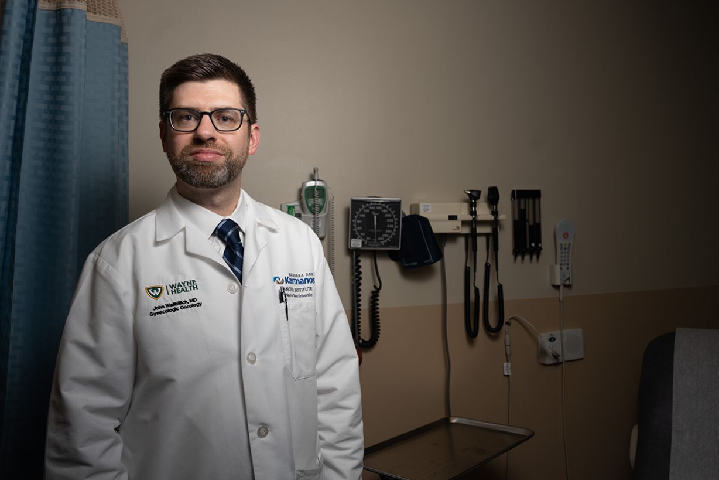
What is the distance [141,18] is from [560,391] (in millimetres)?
2216

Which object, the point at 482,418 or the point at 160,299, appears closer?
the point at 160,299

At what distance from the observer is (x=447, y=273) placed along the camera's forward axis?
2270 millimetres

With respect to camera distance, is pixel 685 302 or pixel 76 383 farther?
pixel 685 302

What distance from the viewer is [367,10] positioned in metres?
2.12

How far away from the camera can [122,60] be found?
1.63 m

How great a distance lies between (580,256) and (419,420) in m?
1.10

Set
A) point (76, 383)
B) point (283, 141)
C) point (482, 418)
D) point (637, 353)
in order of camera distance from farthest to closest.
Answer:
point (637, 353) > point (482, 418) > point (283, 141) > point (76, 383)

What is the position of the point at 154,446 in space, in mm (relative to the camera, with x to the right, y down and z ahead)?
(-433, 436, 1217)

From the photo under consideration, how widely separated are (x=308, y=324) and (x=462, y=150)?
47.1 inches

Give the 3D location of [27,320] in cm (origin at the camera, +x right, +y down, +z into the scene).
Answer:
(-84, 21, 147)

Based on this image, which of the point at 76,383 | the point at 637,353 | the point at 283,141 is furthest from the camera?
the point at 637,353

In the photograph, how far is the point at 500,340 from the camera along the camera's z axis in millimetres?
2409

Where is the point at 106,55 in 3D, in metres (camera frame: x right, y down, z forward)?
(-0.69, -0.51, 1.59)

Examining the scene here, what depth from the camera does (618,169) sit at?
277 cm

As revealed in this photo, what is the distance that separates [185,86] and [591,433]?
2351 mm

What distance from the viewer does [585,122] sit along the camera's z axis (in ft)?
8.78

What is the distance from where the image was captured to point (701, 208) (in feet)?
9.91

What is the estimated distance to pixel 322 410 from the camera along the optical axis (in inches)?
56.4

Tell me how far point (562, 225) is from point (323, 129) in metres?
1.20

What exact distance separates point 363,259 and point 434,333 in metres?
0.43

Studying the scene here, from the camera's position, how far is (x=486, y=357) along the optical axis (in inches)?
93.2

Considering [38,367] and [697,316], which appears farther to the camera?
[697,316]
